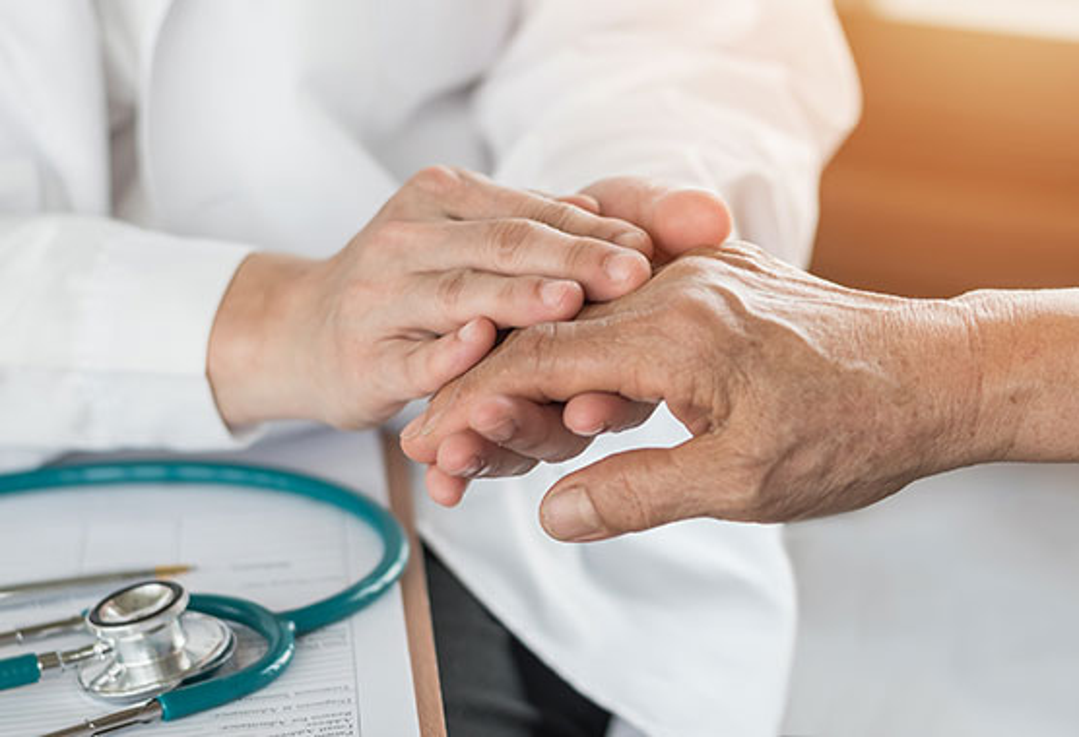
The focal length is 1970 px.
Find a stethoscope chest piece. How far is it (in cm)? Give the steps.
Pixel: (152, 642)
Opposite edges: (80, 666), (228, 625)
Size in the image = √((228 − 80)² + (666 − 625)²) = 154 px
True size ≈ 4.5 cm
Depth = focal length × true size ÷ size in the image = 1970 × 4.5 ÷ 154 = 57.6 cm
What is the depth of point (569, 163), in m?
0.789
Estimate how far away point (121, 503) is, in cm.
69.3
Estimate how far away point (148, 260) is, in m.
0.714
